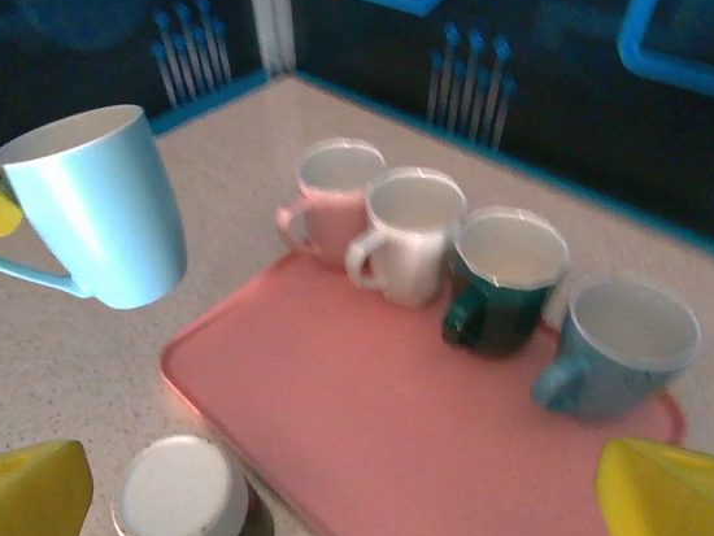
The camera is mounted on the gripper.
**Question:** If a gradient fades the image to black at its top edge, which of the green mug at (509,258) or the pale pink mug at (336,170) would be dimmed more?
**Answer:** the pale pink mug

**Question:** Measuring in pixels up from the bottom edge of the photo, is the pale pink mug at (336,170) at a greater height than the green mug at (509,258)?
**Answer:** yes

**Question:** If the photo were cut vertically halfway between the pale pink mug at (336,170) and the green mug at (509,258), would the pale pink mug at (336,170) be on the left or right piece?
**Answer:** left

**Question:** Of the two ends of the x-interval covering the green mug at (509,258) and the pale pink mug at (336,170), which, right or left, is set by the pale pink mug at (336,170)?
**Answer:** left

